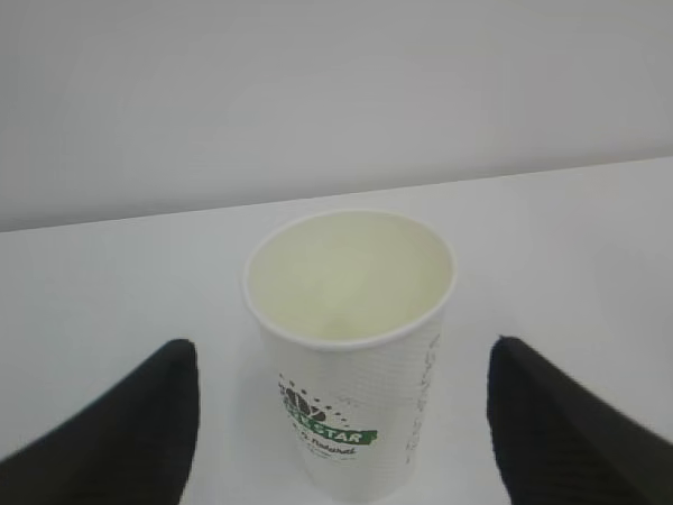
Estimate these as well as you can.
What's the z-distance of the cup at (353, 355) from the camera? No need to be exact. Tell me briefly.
Looks like 7 in.
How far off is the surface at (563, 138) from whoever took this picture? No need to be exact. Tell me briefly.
About 20 in from the camera.
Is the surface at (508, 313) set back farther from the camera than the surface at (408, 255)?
Yep
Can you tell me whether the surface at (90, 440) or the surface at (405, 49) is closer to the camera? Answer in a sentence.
The surface at (90, 440) is in front.
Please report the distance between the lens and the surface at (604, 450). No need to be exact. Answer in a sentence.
The surface at (604, 450) sits about 3 in away.
